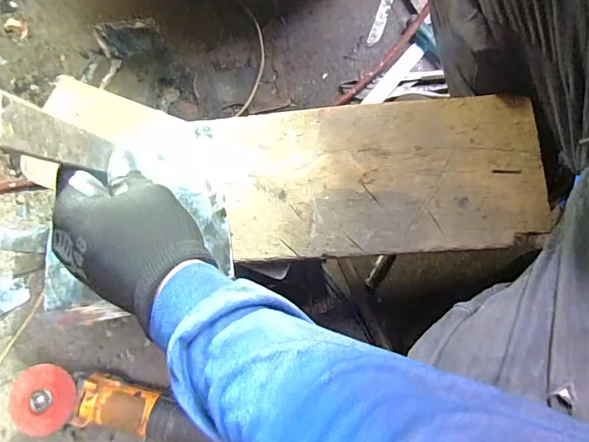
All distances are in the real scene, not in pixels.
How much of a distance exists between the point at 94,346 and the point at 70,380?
0.270 feet

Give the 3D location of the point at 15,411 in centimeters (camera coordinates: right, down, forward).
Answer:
(-37.2, 25.4, 60.2)

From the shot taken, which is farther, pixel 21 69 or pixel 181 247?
pixel 21 69

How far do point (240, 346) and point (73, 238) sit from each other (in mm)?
143

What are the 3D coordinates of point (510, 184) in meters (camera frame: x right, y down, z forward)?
(0.219, -0.037, 0.404)

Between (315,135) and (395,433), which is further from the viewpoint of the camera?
(315,135)

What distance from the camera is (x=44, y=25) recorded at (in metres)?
0.784

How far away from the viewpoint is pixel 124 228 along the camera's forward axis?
0.293m

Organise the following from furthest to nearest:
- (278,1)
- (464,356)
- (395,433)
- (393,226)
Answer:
(278,1)
(393,226)
(464,356)
(395,433)

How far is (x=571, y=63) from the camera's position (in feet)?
1.158

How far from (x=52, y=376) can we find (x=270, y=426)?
51.7 centimetres

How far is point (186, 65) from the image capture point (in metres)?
0.745

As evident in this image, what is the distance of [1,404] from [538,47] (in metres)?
0.865

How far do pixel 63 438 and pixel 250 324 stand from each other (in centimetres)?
60.7

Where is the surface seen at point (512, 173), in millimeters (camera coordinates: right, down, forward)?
(223, -49, 406)

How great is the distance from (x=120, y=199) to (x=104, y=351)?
471mm

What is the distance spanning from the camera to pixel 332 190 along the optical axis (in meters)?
0.411

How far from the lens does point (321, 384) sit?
0.708 feet

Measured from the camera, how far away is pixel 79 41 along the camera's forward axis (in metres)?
0.757

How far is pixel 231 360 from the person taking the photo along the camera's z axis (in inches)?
9.32

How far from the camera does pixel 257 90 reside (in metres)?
0.726

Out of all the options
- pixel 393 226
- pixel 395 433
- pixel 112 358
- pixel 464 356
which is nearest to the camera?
pixel 395 433
